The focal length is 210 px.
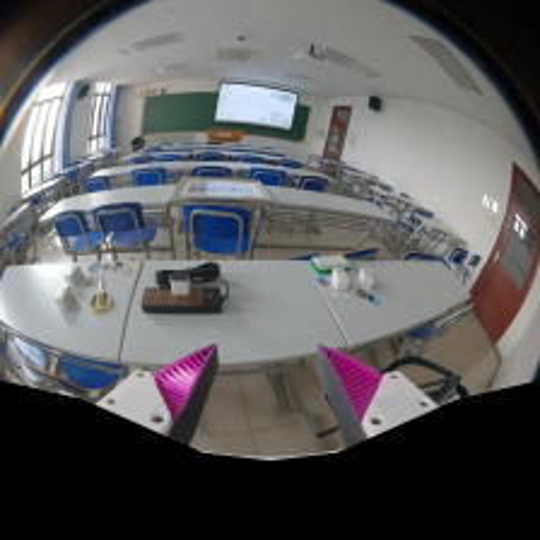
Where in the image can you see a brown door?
[509, 242]

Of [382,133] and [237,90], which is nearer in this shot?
[382,133]

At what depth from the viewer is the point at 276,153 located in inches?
138.29

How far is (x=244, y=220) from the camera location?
1.099 metres

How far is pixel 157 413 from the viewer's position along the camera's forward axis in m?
0.061

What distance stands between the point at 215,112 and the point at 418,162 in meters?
5.742

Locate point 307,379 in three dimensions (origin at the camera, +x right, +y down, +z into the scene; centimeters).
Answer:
(23.5, 70.0, 119.3)

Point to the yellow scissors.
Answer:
(97, 292)

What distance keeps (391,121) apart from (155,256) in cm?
527.2

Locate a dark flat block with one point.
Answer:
(179,300)

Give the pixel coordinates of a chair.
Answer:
[420, 331]

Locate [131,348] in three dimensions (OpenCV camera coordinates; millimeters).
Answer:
(-336, 191, 400)

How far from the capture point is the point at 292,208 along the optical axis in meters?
1.339

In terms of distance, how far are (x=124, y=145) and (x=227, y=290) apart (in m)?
7.332

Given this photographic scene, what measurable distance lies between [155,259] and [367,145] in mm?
5323

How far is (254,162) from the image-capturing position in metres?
2.626

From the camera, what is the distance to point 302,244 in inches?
98.41

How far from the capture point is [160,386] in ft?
0.279

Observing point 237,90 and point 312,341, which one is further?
point 237,90

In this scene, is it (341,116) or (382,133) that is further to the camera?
(341,116)

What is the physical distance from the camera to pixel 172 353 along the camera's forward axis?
1.400ft

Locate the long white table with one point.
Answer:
[266,314]
